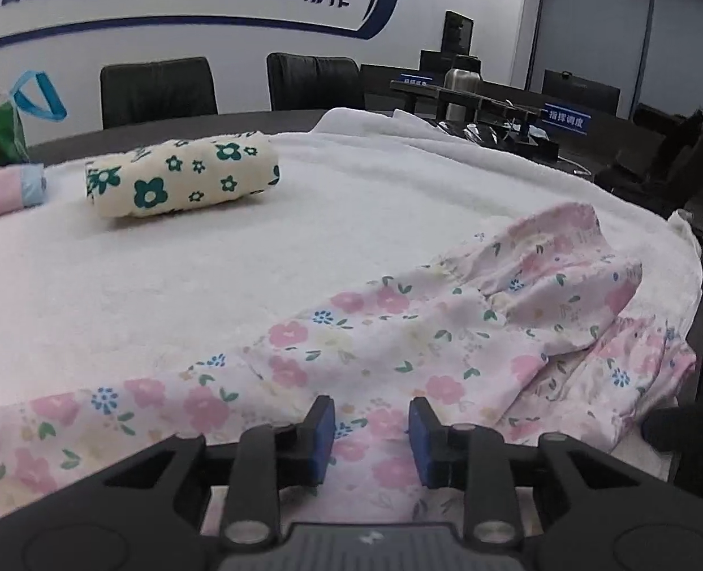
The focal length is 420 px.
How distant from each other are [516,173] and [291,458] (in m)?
0.639

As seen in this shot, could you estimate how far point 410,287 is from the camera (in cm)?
22.2

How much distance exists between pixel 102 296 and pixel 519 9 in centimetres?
444.2

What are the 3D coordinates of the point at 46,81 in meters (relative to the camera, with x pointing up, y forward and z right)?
(0.372, 0.537, -0.548)

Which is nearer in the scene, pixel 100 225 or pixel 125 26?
pixel 100 225

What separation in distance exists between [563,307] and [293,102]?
1.653 m

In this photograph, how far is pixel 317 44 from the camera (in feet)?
9.049

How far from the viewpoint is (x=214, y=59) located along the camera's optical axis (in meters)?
2.353

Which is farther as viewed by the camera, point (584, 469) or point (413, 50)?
point (413, 50)

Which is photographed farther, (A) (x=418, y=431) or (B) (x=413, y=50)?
(B) (x=413, y=50)

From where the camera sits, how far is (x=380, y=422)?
0.154 m

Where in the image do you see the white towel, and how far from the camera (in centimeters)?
(90, 285), 24.1 centimeters

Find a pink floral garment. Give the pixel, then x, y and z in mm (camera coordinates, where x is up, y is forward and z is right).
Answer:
(418, 331), at (-21, 191, 31)

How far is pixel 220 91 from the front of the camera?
249.2cm

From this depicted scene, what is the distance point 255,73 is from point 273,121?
2.060 metres

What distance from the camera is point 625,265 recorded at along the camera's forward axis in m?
0.222

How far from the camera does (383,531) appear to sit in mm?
58

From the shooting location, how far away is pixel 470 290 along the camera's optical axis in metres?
0.212

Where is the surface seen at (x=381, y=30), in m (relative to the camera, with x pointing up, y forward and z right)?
(2.106, 3.014, 0.219)
